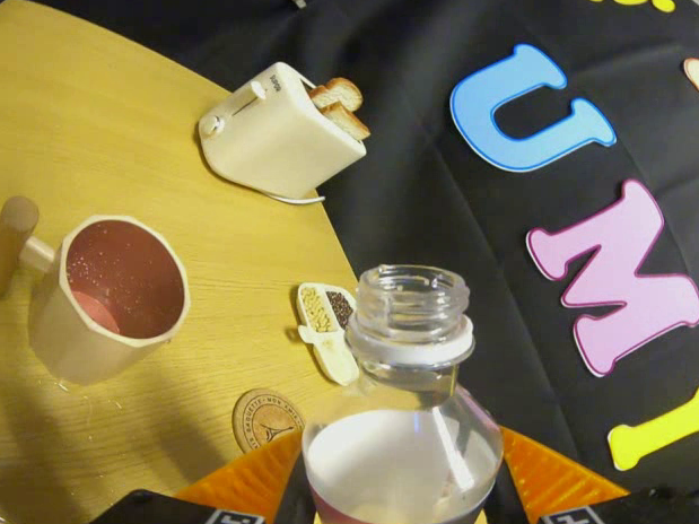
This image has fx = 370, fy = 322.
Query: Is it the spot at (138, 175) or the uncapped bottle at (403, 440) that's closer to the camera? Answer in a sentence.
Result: The uncapped bottle at (403, 440) is the nearer one.
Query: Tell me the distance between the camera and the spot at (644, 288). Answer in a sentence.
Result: The spot at (644, 288) sits about 54.0 cm away.
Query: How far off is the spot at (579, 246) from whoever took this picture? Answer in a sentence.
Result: It's about 59.6 cm away.
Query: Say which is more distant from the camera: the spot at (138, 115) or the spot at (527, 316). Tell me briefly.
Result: The spot at (527, 316), I'd say.
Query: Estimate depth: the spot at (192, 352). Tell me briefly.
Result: About 29.6 cm.
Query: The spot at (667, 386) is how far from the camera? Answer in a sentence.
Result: It's 50.1 cm away.
